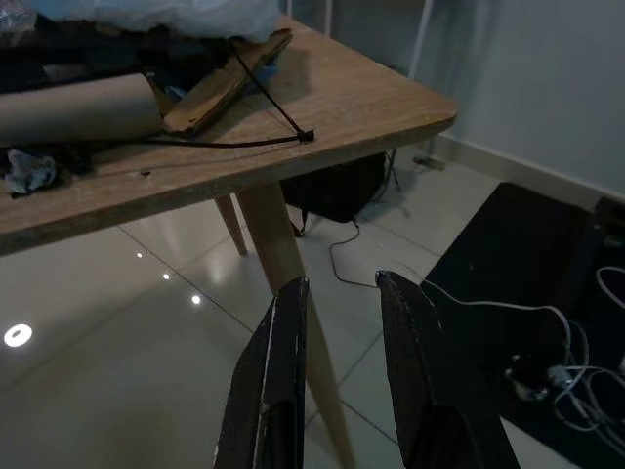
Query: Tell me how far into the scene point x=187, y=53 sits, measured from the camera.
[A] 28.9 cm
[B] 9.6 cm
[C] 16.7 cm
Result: A
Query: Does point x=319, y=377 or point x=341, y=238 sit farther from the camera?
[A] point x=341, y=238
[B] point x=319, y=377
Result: A
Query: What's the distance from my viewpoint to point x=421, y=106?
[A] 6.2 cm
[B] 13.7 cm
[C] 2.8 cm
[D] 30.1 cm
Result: D
